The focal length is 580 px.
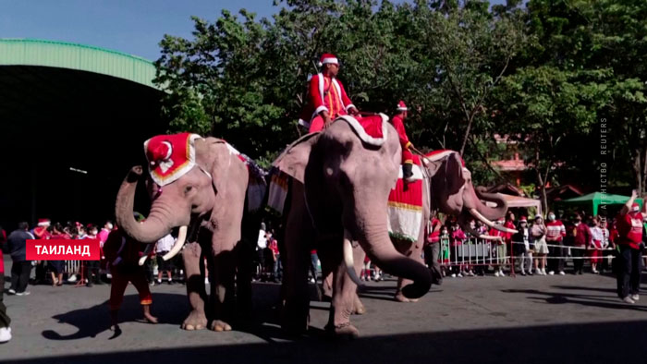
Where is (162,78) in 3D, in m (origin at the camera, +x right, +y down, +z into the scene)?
(-6.07, -3.91, 21.83)

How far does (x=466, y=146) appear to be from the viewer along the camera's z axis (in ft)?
80.9

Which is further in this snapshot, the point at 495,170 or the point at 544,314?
the point at 495,170

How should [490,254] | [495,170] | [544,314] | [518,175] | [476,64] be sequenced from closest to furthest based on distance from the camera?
[544,314] < [490,254] < [476,64] < [495,170] < [518,175]

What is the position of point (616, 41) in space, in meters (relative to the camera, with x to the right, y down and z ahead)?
(11.20, -5.38, 22.14)

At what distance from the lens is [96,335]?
7.46m

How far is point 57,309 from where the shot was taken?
10500 mm

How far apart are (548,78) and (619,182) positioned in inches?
672

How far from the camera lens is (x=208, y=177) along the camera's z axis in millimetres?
7273

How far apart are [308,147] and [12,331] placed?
507cm

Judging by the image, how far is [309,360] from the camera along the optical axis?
5.78 metres

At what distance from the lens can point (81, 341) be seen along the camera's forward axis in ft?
23.3

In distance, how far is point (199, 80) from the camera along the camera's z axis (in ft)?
68.8

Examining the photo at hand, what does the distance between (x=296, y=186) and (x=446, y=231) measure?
36.9 ft

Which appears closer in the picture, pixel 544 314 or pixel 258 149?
pixel 544 314

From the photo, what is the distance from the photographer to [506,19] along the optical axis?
2042 cm

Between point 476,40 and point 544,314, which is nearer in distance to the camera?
point 544,314

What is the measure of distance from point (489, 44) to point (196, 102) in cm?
1057

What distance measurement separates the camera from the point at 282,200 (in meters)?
7.54

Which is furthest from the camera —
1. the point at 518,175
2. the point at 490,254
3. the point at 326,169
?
the point at 518,175

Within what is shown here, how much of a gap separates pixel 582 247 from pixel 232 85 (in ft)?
40.8

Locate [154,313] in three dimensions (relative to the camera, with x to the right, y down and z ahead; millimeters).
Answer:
(-2738, 2138, 9414)

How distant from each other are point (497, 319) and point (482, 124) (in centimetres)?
1486
